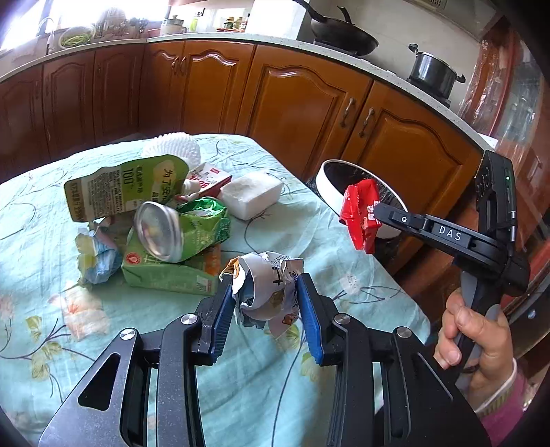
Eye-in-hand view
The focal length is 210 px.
[INFO] the crumpled wrapper @ x=266, y=291 camera depth (millimeters): 97
[INFO] depth to the green carton @ x=168, y=275 (millimeters): 153
[INFO] the spot at x=277, y=245 camera depth (millimeters): 238
[INFO] the spot at x=283, y=292 depth (millimeters): 105
[INFO] more distant: the spot at x=333, y=73 or the spot at x=245, y=170: spot at x=333, y=73
[INFO] depth at the spot at x=163, y=116 (millimeters): 1023
